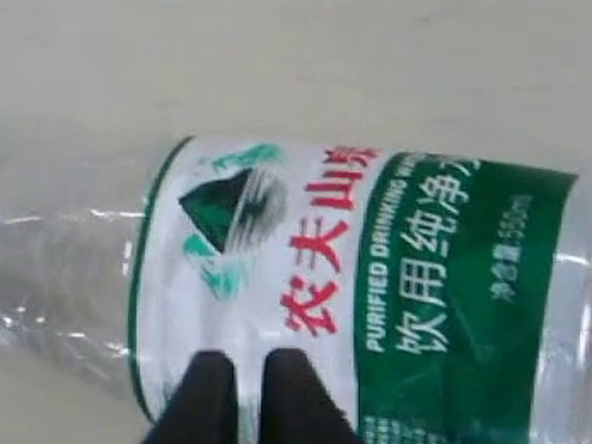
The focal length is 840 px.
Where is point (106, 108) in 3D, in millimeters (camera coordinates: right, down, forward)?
(-59, -36, 260)

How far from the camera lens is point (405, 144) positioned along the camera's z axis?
22.3cm

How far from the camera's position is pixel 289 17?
0.240 m

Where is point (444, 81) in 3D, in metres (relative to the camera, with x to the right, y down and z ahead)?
(0.039, -0.037, 0.221)

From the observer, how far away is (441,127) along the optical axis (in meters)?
0.221

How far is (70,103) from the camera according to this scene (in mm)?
265

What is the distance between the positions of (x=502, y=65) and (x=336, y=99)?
0.146ft

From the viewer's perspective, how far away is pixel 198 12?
251mm

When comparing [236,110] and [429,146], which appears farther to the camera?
[236,110]

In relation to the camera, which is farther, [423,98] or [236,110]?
[236,110]

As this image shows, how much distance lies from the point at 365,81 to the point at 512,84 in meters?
0.038

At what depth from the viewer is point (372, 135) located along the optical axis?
22.7 cm

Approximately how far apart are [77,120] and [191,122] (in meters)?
0.042

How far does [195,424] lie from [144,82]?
179mm

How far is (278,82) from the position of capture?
239 millimetres

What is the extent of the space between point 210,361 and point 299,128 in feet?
0.436

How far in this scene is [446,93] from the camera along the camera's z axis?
221 mm

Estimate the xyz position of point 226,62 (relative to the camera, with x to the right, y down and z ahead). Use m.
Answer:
(-0.021, -0.047, 0.246)

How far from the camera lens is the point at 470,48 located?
8.65 inches

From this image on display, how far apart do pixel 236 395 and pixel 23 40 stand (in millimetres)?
210
